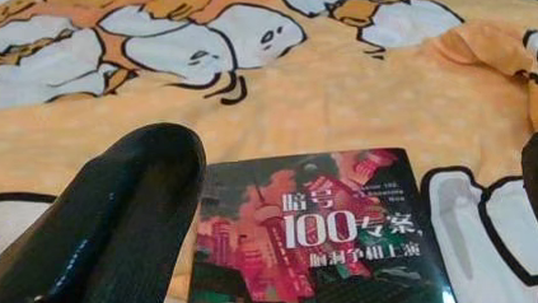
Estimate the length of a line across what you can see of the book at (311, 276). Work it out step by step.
Real size ≈ 13.7 cm
Edge pixels: (192, 276), (444, 276)
Size in the image = 444 - 192 = 252 px
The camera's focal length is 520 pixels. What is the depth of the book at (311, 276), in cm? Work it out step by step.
Distance = focal length × real size / size in the image = 520 × 13.7 / 252 = 28.3 cm
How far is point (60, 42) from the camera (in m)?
0.59
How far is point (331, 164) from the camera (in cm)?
34.6
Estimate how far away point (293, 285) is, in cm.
27.3
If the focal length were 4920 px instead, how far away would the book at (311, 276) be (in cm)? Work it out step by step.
Distance = focal length × real size / size in the image = 4920 × 13.7 / 252 = 267.5 cm
